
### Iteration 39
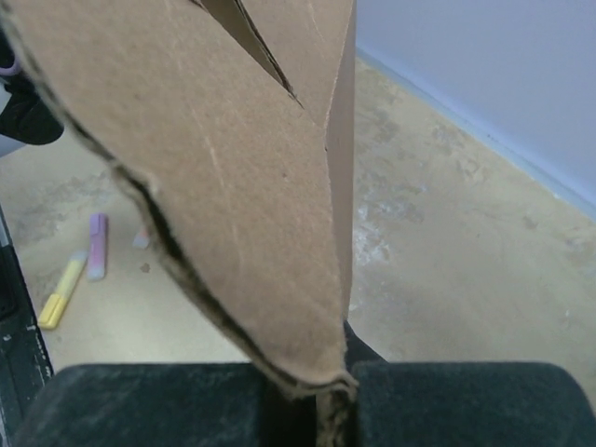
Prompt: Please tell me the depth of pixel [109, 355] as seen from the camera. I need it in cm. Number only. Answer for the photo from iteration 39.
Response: 54


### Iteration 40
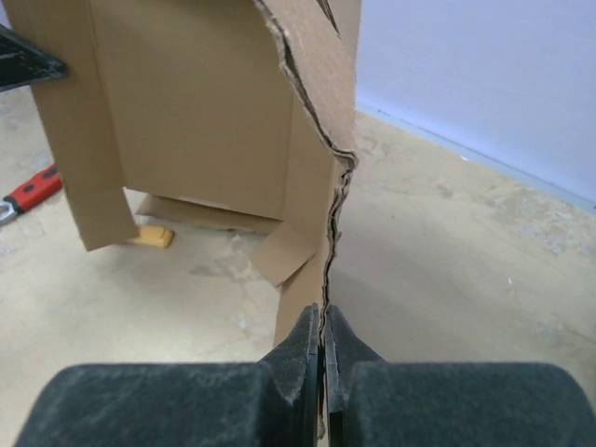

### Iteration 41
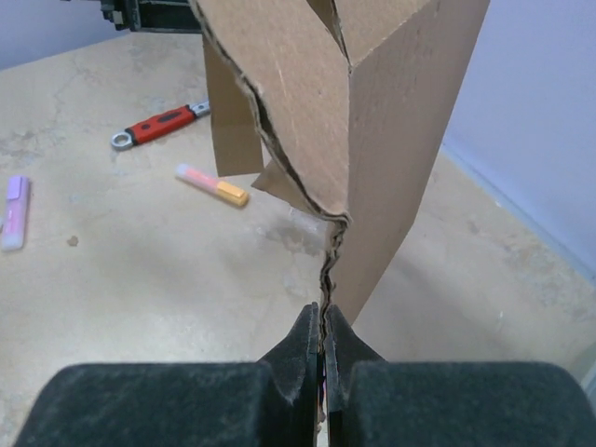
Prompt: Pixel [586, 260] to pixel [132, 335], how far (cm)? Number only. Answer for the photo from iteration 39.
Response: 61

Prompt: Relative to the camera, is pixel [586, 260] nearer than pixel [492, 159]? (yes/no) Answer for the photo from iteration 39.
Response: Yes


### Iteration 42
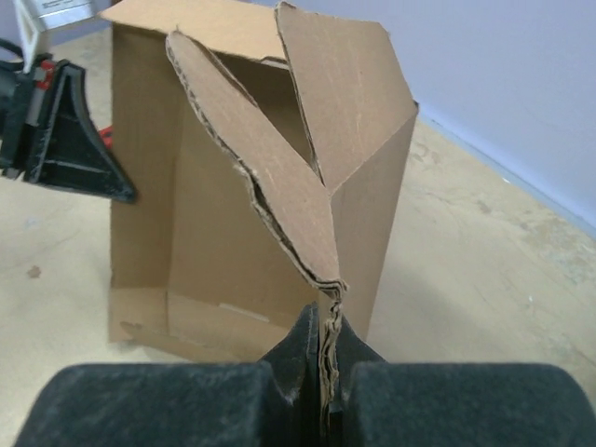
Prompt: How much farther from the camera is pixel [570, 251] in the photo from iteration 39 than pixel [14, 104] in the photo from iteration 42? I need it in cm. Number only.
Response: 21

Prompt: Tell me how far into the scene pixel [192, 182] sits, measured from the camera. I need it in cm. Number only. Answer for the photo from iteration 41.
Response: 61

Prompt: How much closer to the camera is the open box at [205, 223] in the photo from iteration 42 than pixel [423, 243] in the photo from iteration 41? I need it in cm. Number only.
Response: 18

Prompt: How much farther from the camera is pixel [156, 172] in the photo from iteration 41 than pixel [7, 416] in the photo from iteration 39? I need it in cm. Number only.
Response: 12

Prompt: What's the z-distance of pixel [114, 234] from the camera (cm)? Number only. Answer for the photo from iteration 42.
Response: 39

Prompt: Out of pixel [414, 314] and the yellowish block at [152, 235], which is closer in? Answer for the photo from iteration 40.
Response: pixel [414, 314]

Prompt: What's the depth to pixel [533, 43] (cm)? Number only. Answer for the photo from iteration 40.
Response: 42

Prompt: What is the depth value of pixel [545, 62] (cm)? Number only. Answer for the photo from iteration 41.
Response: 50

